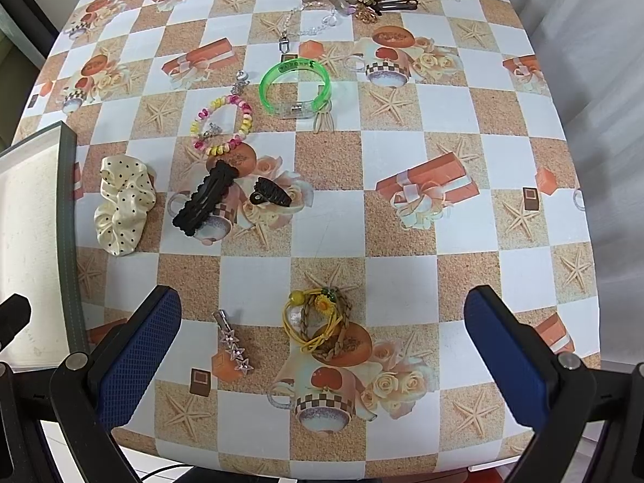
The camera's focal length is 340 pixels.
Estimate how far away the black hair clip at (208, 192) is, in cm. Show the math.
Actual span ≈ 7.8 cm
Edges: (181, 229), (230, 165)
Apparent span = √((230 - 181)² + (229 - 165)²) = 81 px
Distance from the camera = focal length · actual span / apparent span = 340 · 7.8 / 81 = 32.7 cm
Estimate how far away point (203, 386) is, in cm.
25.6
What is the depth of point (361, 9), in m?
0.393
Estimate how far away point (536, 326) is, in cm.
25.9
